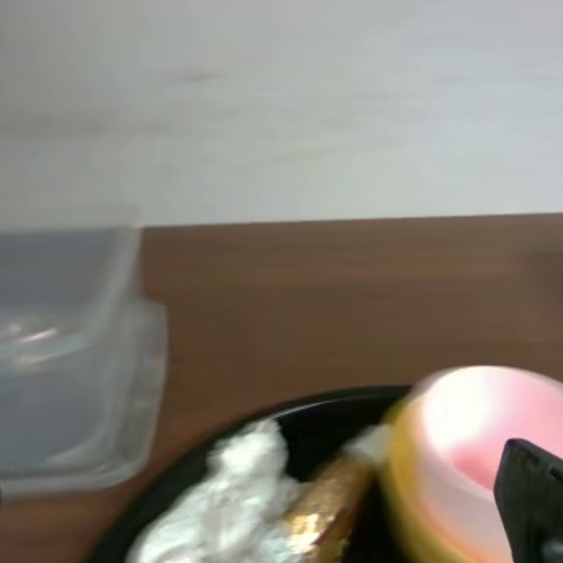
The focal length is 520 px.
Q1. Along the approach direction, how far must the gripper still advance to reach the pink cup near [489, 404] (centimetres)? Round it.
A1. 11 centimetres

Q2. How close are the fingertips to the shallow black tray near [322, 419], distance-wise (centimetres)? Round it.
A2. 24 centimetres

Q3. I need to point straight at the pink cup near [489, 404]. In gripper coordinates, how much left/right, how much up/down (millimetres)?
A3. 104 millimetres to the right and 71 millimetres down

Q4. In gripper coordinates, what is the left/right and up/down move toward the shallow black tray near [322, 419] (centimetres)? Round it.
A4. 4 centimetres to the right and 14 centimetres down

